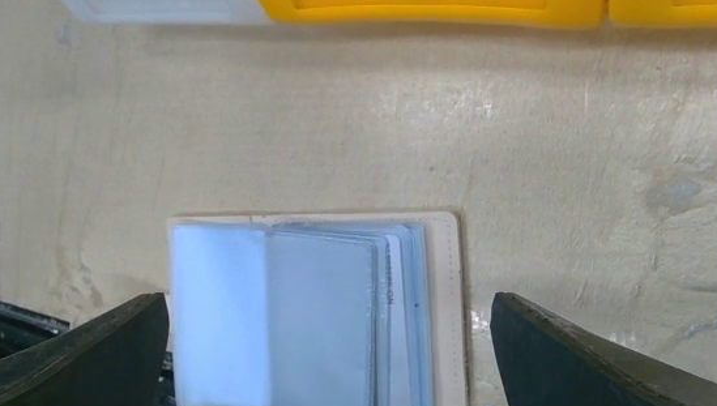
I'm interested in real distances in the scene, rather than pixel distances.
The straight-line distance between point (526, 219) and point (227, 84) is 6.1 in.
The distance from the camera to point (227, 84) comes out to 10.8 in.
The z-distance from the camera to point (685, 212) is 7.3 in.
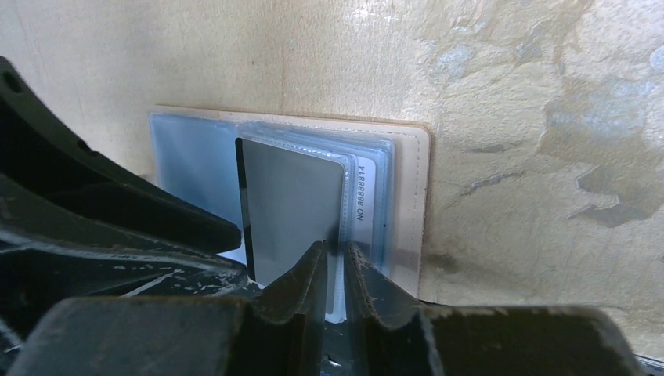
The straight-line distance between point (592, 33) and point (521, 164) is 1.6 in.
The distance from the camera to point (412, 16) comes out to 4.4 in.
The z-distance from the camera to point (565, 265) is 4.7 in.
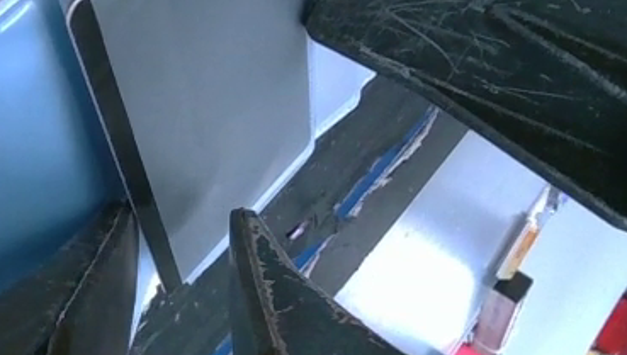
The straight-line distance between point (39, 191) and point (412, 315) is 14.0 in.
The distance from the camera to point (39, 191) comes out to 4.8 in.
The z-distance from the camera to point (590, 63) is 5.5 in.
